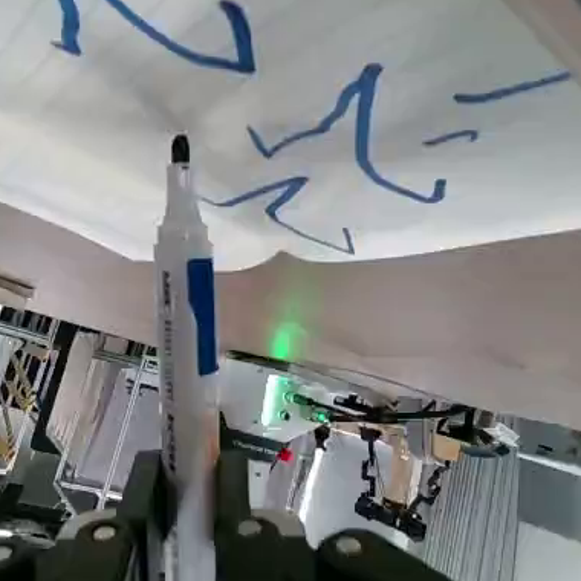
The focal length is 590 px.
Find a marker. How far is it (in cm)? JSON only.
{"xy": [184, 249], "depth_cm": 12.7}
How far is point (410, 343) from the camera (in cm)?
43.7
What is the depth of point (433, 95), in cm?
11.5
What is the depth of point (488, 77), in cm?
10.6
